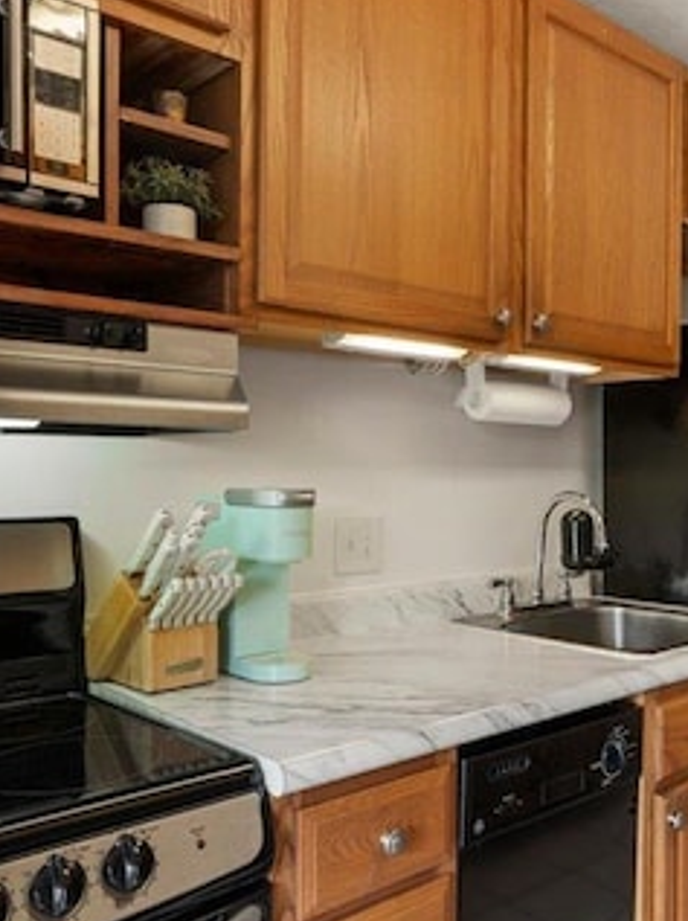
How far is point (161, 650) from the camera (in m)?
1.520
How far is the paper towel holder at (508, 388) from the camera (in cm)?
210.2
